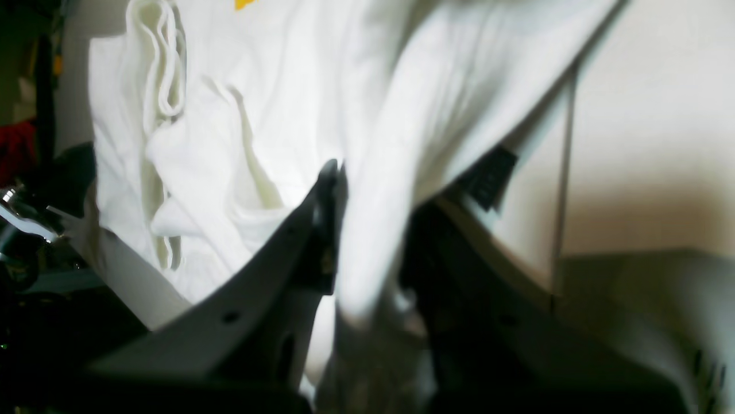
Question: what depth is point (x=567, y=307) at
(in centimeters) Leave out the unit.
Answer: 8.9

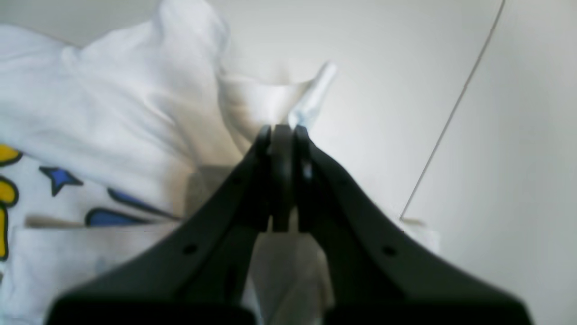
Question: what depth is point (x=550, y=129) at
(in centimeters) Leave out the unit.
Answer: 18.9

